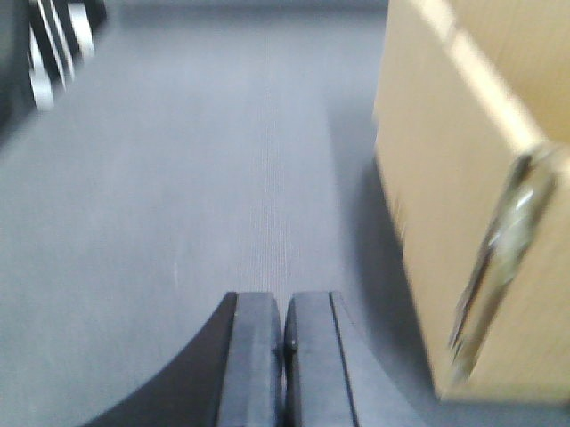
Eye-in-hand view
### Point <472, 402> is less than 0.2 meters from camera, true?
1) Yes
2) No
2)

### Give the depth of point <228, 311> relative to the camera.
1) 0.16 meters
2) 0.10 meters
2)

### Range to point <106, 165>?
1) 1.07 meters
2) 0.52 meters
2)

### From this vantage point, how far off is point <77, 175>?
1) 0.12 meters
2) 0.50 meters
3) 1.01 meters
4) 0.25 meters
2)

### Check the photo: how much farther is point <258, 100> than point <45, 368>?
1) 2.99 meters
2) 1.43 meters
3) 0.68 meters
4) 0.33 meters
4)

### Estimate the distance between the camera and point <542, 213>.
1) 0.40 meters
2) 0.09 meters
3) 0.19 meters
3)

